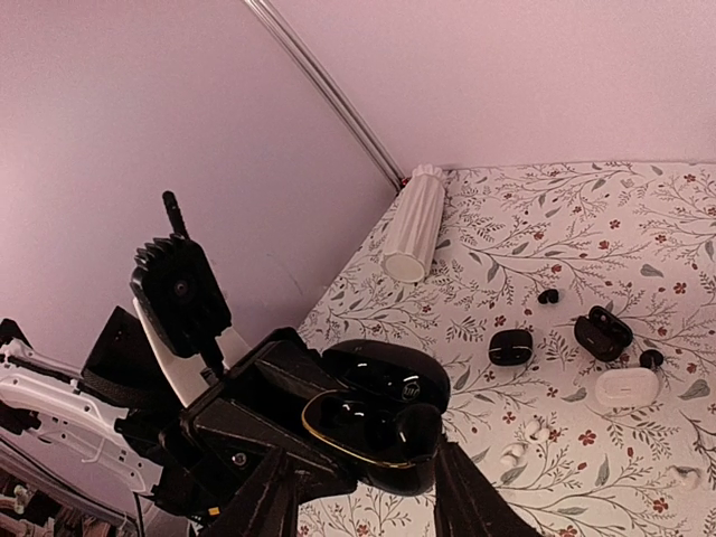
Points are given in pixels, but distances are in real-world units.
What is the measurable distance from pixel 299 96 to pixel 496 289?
572 millimetres

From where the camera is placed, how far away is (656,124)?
40.9 cm

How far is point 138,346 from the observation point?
0.719 feet

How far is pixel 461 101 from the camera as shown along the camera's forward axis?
2.058 ft

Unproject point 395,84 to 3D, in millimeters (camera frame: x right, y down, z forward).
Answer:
(71, -355, 687)

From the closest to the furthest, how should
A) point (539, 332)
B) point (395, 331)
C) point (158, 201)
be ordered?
point (539, 332) < point (395, 331) < point (158, 201)

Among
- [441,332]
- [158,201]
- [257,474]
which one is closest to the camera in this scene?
[257,474]

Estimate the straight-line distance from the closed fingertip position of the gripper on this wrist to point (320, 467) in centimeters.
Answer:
4.0

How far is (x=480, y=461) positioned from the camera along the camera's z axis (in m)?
0.36

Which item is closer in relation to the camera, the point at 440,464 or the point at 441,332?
the point at 440,464

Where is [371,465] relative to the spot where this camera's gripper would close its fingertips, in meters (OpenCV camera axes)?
(0.003, 0.011, 0.017)

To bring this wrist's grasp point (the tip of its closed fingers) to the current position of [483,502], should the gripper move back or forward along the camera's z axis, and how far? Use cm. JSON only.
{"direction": "back", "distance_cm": 3.0}

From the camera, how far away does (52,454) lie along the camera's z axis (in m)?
0.51

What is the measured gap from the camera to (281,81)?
736 mm

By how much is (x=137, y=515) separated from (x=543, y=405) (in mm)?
833

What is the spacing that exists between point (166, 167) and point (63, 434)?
18.88 inches

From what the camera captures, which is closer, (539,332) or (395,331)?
(539,332)

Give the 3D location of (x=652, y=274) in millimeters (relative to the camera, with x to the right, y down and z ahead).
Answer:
(348, 10, 361)

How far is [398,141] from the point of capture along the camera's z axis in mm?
829

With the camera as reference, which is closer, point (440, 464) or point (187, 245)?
point (440, 464)

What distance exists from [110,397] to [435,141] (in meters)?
0.72

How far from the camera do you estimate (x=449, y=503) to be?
3.00 inches

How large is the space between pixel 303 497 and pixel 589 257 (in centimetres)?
44.8

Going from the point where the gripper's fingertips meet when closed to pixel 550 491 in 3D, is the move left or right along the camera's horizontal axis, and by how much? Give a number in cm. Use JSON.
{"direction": "right", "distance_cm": 18.3}

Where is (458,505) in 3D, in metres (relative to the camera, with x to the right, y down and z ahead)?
(0.022, 0.052, 0.071)

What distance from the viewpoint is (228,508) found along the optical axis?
63 mm

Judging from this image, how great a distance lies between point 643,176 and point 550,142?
174 mm
